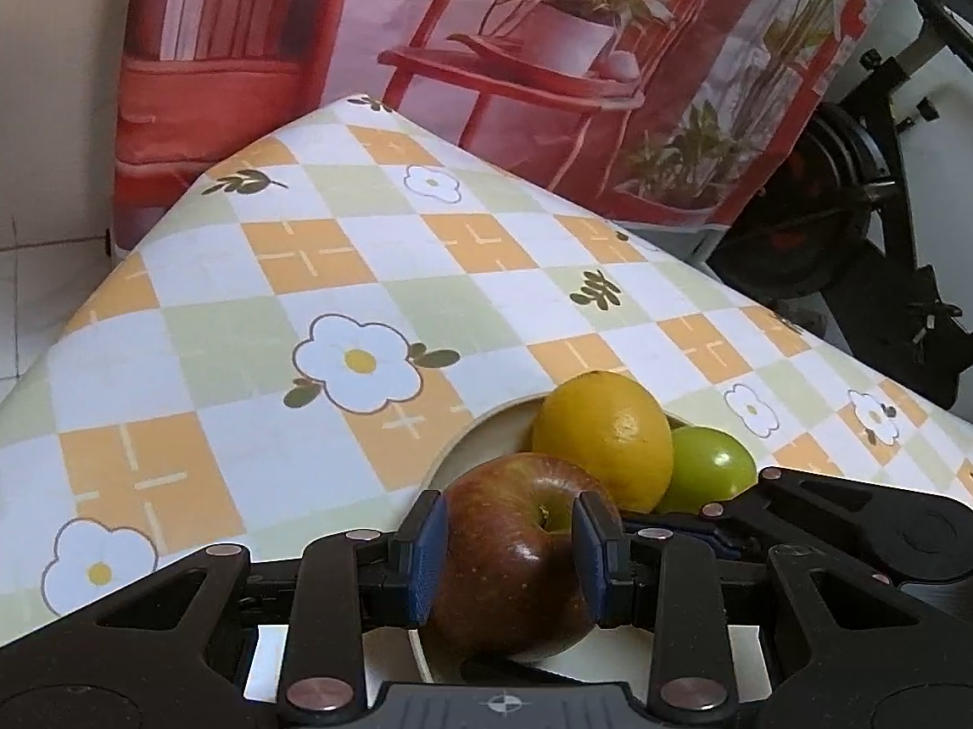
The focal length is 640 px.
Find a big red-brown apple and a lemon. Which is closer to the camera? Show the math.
Big red-brown apple: at (507, 593), depth ≈ 15.0 cm
Lemon: at (596, 421), depth ≈ 22.2 cm
Comparison: 15.0 < 22.2
Closer to the camera: big red-brown apple
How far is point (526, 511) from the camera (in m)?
0.161
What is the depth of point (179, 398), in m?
0.219
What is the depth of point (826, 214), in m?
1.255
